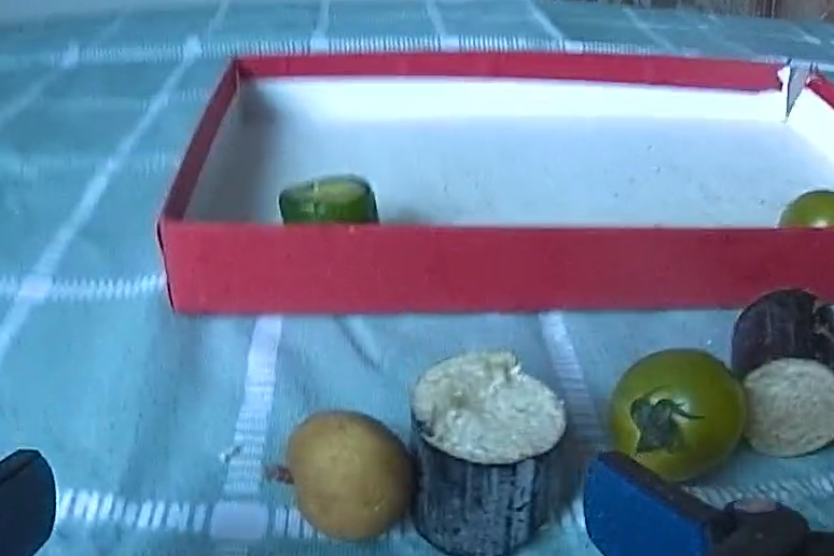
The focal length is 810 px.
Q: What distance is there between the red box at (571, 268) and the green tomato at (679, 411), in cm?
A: 7.7 cm.
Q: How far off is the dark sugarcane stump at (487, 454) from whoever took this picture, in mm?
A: 161 mm.
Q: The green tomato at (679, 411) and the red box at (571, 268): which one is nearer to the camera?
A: The green tomato.
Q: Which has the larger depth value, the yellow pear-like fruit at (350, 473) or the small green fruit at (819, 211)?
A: The small green fruit.
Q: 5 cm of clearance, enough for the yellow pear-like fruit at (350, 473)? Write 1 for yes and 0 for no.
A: 1
